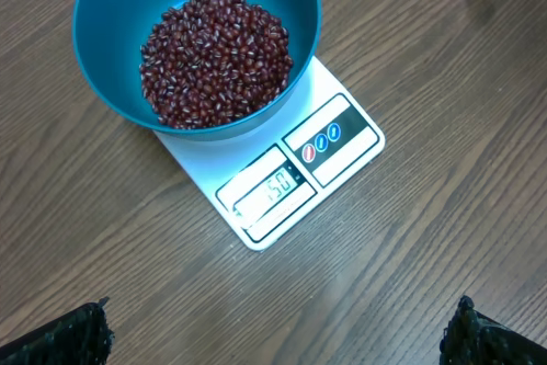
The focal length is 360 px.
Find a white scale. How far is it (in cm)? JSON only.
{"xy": [265, 174], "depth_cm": 29.9}
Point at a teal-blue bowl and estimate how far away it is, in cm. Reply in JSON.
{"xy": [112, 22], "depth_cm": 26.6}
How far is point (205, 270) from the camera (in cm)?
30.2
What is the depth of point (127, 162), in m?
0.32
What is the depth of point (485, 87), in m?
0.33
